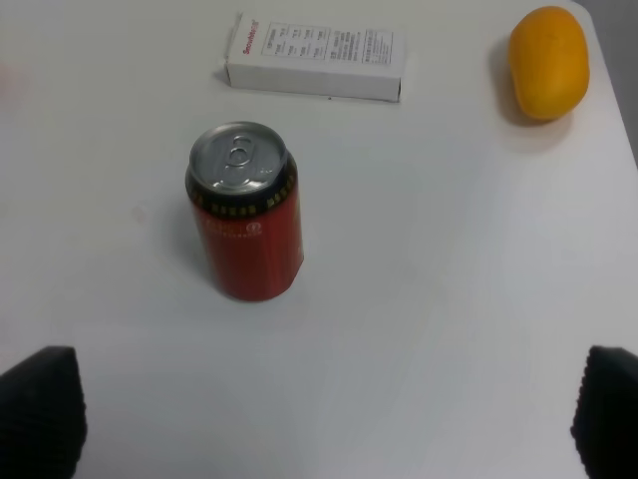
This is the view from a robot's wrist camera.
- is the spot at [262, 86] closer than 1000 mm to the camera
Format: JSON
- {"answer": true}
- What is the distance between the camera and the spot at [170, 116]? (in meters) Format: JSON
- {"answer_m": 0.523}
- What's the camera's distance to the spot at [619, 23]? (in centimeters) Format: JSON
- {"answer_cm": 65.0}
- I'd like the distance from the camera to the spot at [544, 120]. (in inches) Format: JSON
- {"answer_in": 20.4}
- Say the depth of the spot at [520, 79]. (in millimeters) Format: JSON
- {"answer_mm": 502}
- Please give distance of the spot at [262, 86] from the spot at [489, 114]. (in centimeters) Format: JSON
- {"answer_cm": 20.0}
